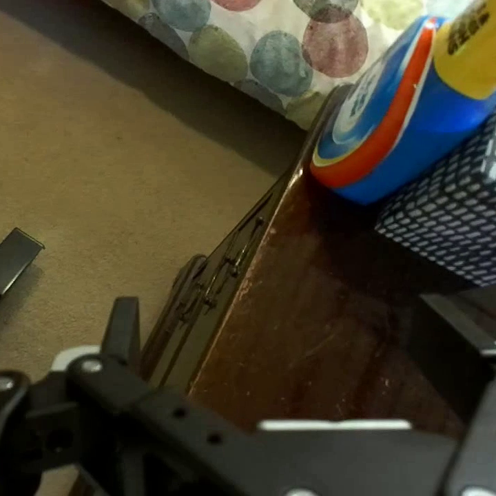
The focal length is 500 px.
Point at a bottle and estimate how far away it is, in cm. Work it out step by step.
Location: (425, 95)
Edge pixels: (396, 41), (481, 123)
Size in the image = sqrt((481 - 396)**2 + (123 - 41)**2) = 118 px
Actual size ~ 7.8 cm
Distance from the camera = focal length * actual size / size in the image = 500 * 7.8 / 118 = 33.1 cm
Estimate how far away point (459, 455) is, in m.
0.078
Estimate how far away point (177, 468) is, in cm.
8.3
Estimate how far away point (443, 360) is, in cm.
14.0
